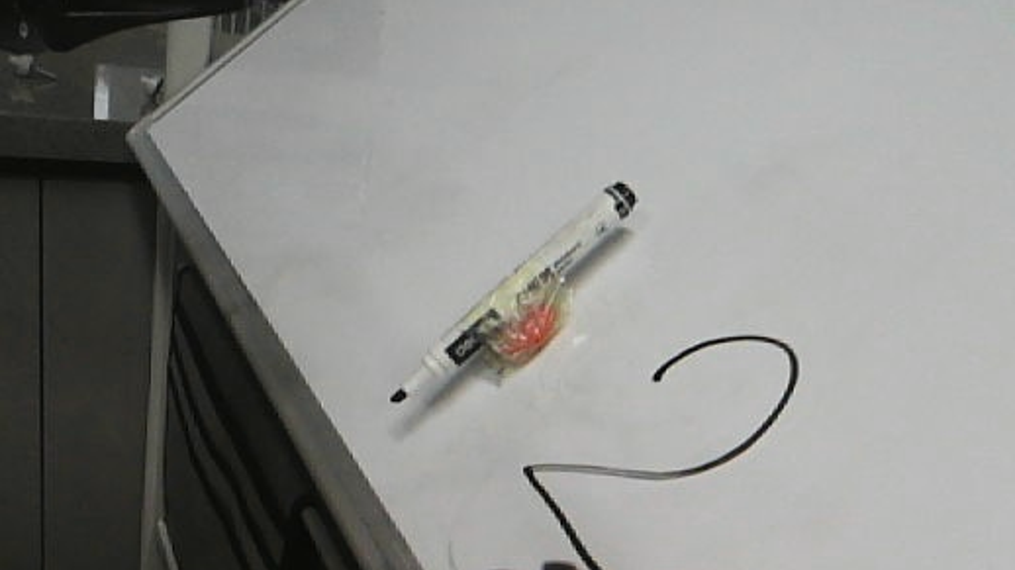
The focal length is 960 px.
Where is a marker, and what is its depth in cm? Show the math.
Location: (575, 241)
Endpoints: (393, 403), (631, 190)
Apparent size = sqrt((631 - 393)^2 + (403 - 190)^2) = 319 px
Real size: about 13.9 cm
Depth = focal length * real size / apparent size = 960 * 13.9 / 319 = 41.8 cm
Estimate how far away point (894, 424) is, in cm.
31.0
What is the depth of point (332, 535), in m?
0.39
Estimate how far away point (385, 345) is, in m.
0.47
